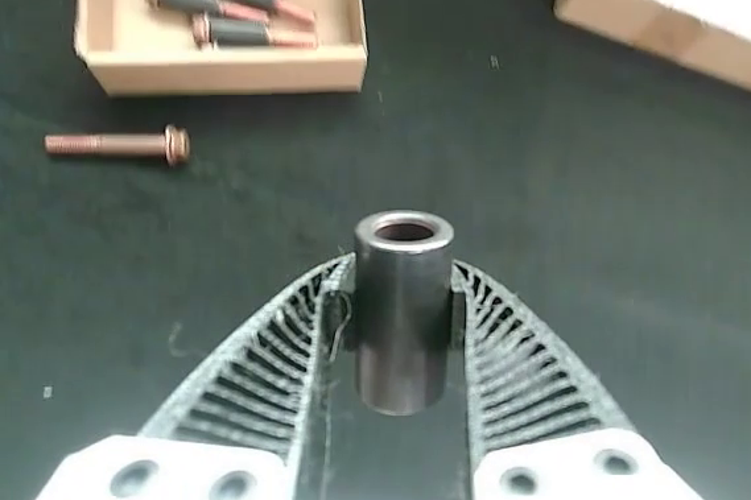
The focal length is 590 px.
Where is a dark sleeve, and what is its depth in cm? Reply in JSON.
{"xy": [403, 315], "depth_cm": 11.6}
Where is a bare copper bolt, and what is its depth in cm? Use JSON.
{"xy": [116, 144], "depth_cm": 33.8}
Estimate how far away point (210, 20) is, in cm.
37.7
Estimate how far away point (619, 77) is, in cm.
44.4
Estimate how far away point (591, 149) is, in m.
0.419
